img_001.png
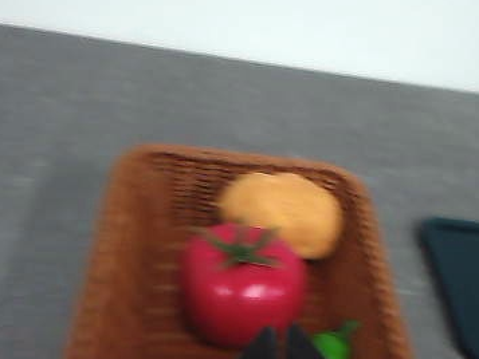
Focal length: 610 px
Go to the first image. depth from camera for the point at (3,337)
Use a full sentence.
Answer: Looking through the camera, the point at (3,337) is about 398 millimetres away.
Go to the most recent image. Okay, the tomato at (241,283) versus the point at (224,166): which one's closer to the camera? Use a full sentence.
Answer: Out of the tomato at (241,283) and the point at (224,166), closest to the camera is the tomato at (241,283).
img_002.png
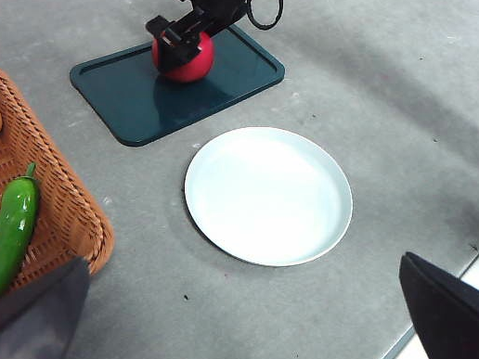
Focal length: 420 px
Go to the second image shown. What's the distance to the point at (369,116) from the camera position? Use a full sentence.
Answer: The point at (369,116) lies at roughly 584 millimetres from the camera.
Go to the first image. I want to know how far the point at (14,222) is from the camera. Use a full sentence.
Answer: The z-distance from the camera to the point at (14,222) is 479 millimetres.
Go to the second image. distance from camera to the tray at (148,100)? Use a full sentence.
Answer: Measured from the camera, the tray at (148,100) is 546 millimetres away.
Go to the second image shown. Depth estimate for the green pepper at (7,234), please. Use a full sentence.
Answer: In camera coordinates, the green pepper at (7,234) has a depth of 375 millimetres.
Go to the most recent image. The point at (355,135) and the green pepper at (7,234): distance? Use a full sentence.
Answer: The point at (355,135) and the green pepper at (7,234) sit about 418 millimetres from each other.
